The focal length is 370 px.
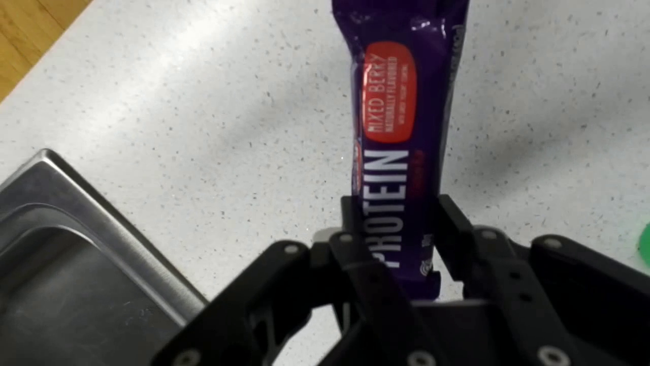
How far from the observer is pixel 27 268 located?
1.626 ft

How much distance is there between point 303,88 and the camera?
0.830ft

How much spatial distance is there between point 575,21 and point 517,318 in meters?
0.214

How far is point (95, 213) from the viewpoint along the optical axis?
1.021 feet

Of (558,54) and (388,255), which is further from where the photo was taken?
(558,54)

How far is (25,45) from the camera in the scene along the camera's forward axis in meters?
1.169

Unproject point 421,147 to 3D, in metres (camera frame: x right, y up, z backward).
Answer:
(0.035, 0.012, -0.141)

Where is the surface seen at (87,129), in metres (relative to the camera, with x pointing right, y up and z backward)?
(-0.184, 0.038, -0.283)

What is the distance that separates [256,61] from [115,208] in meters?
0.175

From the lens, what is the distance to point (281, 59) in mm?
247

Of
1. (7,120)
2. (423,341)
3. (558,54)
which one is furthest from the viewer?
(7,120)

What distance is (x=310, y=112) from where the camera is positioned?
0.259 m

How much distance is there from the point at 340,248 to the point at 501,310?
0.166 ft

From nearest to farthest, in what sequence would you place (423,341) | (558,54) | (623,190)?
1. (423,341)
2. (558,54)
3. (623,190)

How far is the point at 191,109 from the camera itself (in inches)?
10.52

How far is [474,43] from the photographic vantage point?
23.0 cm

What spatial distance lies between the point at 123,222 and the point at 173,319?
10.6cm

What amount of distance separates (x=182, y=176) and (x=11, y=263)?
351 millimetres

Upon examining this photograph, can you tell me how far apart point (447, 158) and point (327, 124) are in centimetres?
8.8

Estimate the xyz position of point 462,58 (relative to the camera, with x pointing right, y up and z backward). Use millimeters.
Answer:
(85, 76, -235)

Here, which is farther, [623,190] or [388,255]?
[623,190]

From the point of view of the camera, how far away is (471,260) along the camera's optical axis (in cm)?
12.0

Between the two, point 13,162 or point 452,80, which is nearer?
point 452,80
